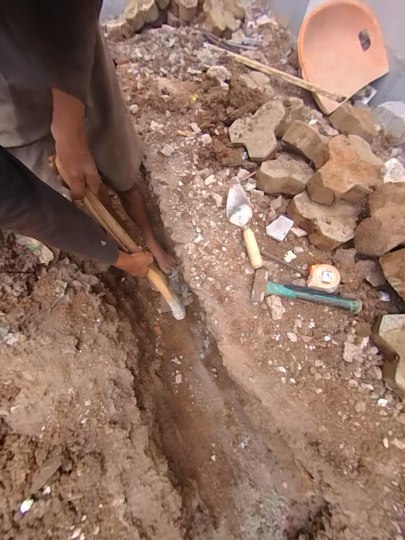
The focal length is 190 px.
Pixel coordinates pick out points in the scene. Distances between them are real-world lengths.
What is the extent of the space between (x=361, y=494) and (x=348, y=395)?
0.225 meters

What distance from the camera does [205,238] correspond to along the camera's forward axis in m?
0.643

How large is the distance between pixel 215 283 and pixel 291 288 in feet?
0.770

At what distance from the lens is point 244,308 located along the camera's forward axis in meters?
0.594

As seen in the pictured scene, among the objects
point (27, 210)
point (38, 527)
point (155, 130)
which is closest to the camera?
point (27, 210)

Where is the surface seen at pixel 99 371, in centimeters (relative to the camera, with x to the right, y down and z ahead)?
(-28.4, 28.0, 52.1)

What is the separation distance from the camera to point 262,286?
22.33 inches

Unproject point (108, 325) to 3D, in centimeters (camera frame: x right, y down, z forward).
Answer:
(-29.4, 17.6, 59.2)

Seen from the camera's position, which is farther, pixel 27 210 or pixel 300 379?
pixel 300 379

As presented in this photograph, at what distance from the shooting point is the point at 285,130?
2.412 ft

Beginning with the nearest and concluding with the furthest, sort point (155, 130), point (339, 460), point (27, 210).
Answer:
point (27, 210) < point (339, 460) < point (155, 130)

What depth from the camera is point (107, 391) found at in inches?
19.99

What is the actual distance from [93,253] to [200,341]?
654mm

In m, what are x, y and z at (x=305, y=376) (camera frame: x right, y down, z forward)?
(0.293, 0.302, 0.534)

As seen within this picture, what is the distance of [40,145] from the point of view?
419 mm

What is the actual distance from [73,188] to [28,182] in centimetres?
9.1

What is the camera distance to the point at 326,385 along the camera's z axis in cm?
52.2

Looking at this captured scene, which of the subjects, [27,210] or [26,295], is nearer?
[27,210]

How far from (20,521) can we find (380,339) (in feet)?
2.870

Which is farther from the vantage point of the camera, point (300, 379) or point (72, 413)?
point (300, 379)

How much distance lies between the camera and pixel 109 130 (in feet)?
1.511

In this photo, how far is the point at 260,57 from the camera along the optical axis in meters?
1.033

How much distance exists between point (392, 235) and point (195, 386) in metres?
0.876
